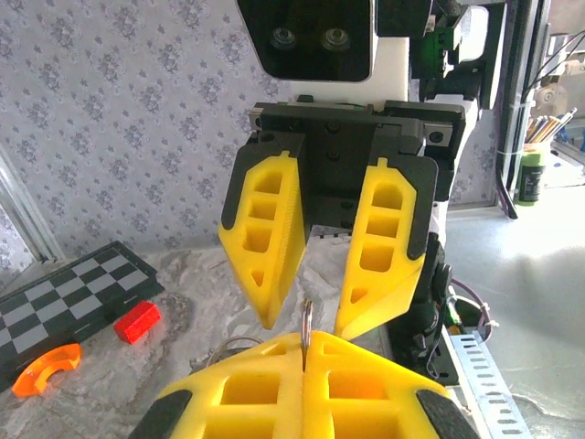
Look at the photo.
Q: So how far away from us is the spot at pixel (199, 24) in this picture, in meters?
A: 0.61 meters.
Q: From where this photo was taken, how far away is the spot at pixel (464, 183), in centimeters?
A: 73 centimeters.
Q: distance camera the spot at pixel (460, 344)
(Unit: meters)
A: 0.47 meters.
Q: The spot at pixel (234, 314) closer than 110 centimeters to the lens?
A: Yes.
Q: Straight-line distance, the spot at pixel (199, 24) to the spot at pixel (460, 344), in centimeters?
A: 64 centimeters.
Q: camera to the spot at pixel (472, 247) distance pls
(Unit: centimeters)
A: 63 centimeters.
